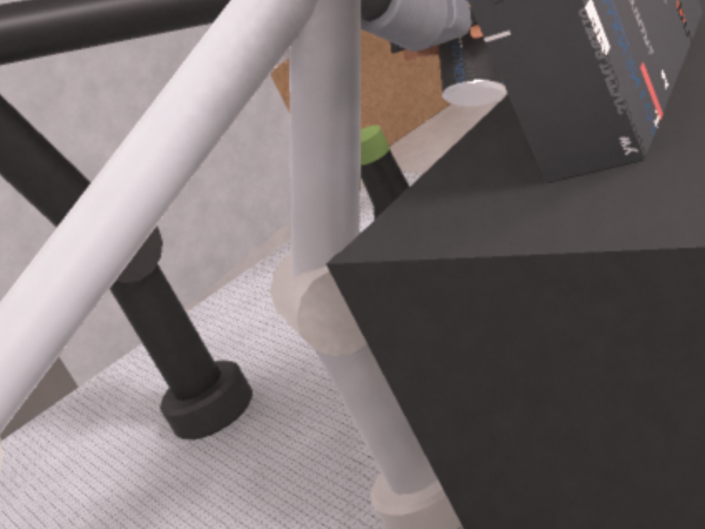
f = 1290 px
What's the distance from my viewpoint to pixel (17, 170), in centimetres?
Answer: It's roughly 107.0 cm from the lens.
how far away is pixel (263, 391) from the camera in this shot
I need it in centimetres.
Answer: It's roughly 120.7 cm from the lens.
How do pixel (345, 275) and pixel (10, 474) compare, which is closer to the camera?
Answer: Should be pixel (345, 275).
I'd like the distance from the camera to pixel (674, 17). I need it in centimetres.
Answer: 69.4 cm or so.
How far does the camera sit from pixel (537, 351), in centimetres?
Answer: Depth: 60.8 cm.
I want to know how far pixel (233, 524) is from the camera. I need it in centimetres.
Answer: The depth is 102.7 cm.
